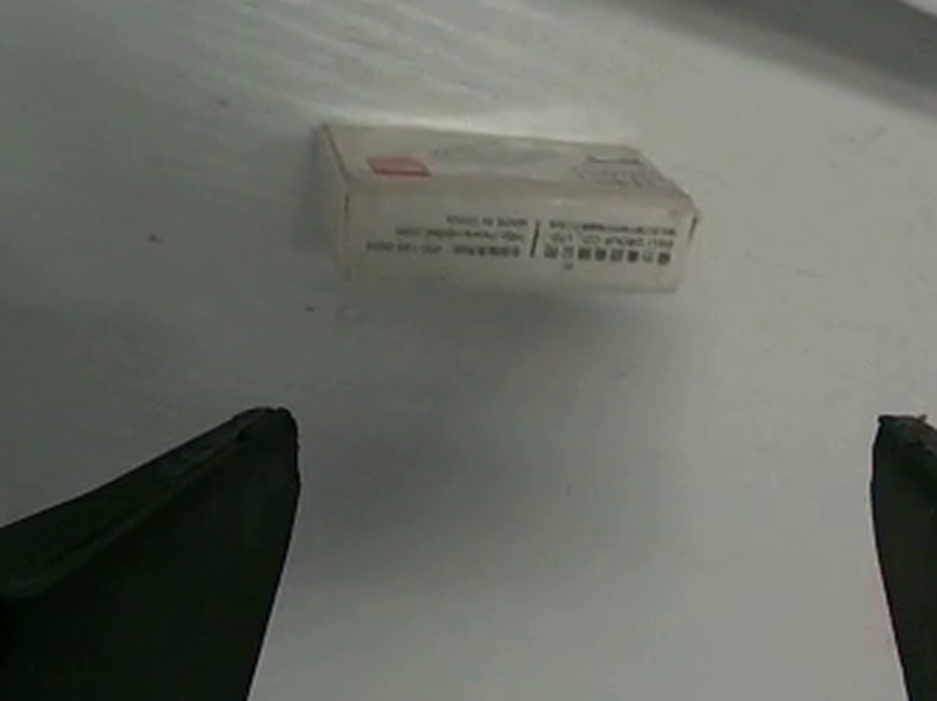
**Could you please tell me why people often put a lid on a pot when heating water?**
A lid keeps heat and steam in, so the water boils sooner and less energy is used.

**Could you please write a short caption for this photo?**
A small printed box rests on a pale surface in front of two dark gripper jaws.

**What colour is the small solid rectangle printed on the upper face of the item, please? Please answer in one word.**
Red

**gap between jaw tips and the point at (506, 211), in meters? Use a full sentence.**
Measured at the fingertips, my distance to the point at (506, 211) is 0.038 metres.

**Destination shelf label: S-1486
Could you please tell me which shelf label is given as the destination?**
The destination shelf label is S-1486.

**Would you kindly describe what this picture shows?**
The picture shows a small whitish box with upside-down printed text lying on a light surface, with the dark tips of a gripper on either side in the foreground.

